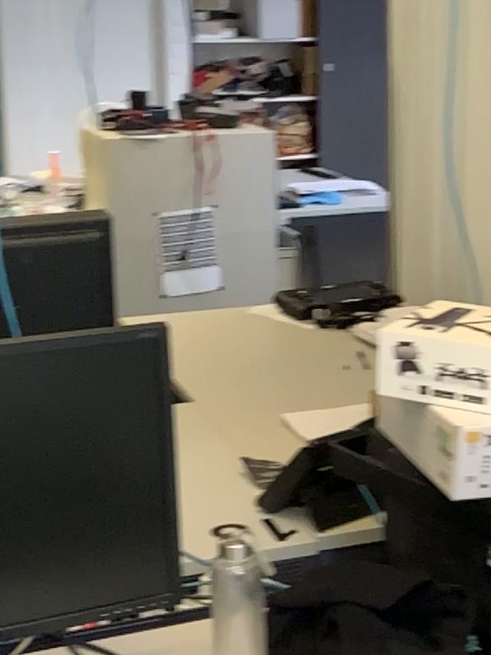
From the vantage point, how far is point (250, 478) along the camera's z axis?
255 centimetres

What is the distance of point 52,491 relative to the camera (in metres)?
1.68

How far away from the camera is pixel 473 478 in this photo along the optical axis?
5.56 ft

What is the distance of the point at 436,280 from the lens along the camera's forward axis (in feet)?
12.8

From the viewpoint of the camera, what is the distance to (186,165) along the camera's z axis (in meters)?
4.70

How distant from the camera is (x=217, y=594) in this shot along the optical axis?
2.09m

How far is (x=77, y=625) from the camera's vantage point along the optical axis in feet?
5.71

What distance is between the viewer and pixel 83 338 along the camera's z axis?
1.74 metres

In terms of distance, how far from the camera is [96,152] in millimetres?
4650
